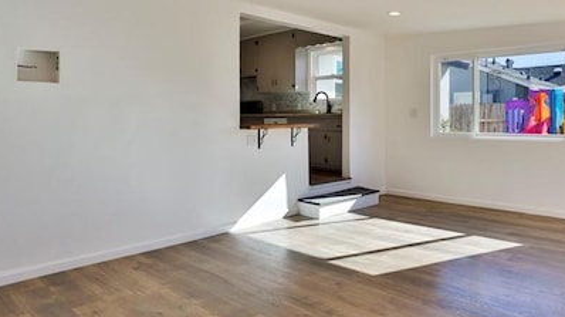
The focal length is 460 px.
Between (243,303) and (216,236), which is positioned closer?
(243,303)

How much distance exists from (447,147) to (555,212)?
1.49 metres

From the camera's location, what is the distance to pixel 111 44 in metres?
3.75

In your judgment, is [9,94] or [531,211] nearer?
[9,94]

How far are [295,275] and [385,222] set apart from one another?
5.95 ft

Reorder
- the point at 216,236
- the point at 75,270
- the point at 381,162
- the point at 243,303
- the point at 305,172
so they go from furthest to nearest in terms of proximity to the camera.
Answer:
the point at 381,162, the point at 305,172, the point at 216,236, the point at 75,270, the point at 243,303

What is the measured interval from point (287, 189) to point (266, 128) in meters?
0.85

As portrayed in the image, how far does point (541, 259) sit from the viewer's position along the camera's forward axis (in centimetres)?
354

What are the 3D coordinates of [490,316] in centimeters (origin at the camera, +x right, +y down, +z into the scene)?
(121, 91, 261)

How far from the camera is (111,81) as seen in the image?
3.78 m

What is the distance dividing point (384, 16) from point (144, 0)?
8.19 ft

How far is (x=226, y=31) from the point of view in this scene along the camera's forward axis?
4.47 meters

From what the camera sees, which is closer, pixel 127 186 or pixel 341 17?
pixel 127 186

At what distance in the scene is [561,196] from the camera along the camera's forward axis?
194 inches

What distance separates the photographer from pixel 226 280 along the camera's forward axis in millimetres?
3324

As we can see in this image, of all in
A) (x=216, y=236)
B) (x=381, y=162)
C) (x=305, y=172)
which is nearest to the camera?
(x=216, y=236)

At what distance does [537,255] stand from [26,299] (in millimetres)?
3732

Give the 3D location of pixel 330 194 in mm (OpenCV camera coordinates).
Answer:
(590, 425, 5585)

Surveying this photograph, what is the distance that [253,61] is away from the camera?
8.28 m

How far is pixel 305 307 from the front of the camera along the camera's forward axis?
2.83m

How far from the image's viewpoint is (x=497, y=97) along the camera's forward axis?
5503 millimetres

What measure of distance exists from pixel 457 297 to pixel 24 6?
351cm

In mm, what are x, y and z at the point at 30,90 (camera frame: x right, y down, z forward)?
(-1745, -486, 3406)
